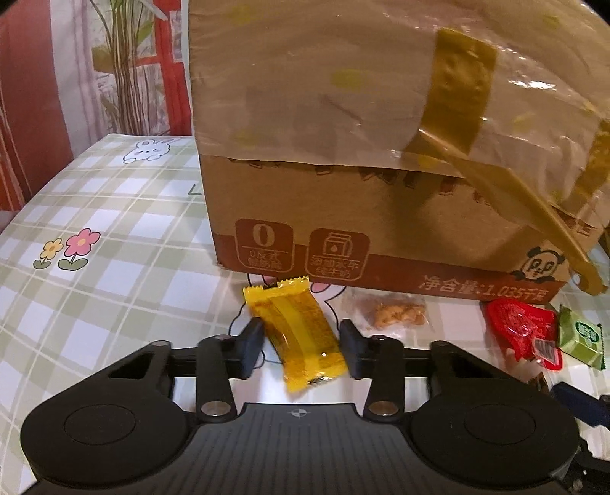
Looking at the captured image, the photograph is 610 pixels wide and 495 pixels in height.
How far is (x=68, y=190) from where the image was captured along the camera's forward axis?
0.868 feet

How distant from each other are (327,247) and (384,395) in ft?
0.35

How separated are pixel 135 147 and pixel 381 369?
0.42 m

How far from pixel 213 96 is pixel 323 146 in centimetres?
5.4

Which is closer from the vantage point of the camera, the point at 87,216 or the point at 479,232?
the point at 479,232

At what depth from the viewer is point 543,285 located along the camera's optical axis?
0.536 feet

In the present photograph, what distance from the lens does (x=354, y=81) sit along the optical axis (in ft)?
0.31

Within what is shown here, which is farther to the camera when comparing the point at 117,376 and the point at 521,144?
the point at 521,144

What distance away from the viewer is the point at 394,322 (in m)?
0.17

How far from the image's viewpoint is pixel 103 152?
13.27 inches

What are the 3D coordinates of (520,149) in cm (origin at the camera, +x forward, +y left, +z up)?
(9.9, -10.7, 5.2)

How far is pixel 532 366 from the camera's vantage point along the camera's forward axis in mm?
147

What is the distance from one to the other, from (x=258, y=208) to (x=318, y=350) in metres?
0.08

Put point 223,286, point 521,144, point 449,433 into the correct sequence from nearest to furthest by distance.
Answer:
point 449,433, point 521,144, point 223,286

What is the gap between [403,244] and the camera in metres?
0.16

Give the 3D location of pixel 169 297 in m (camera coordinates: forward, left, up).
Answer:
(0.177, 0.088, -0.027)

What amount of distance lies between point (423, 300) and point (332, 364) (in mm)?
86

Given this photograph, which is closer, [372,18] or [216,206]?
[372,18]

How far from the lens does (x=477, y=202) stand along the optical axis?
0.417 ft

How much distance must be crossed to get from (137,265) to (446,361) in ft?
0.69

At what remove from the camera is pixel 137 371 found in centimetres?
7.9

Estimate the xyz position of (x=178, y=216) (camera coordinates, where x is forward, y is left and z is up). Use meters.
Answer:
(0.236, 0.108, 0.037)

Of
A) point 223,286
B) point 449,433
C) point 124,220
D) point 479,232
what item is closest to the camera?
point 449,433
